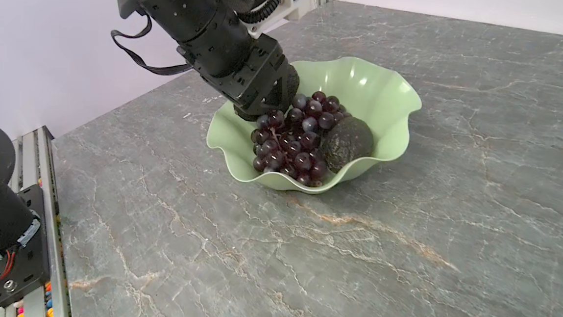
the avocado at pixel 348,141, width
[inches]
2.2in

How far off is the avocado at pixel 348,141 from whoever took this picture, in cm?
The depth is 31.7cm.

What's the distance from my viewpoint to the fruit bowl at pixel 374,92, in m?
Depth: 0.395m.

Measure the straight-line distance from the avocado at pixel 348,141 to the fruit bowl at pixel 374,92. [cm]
Just about 11.4cm.

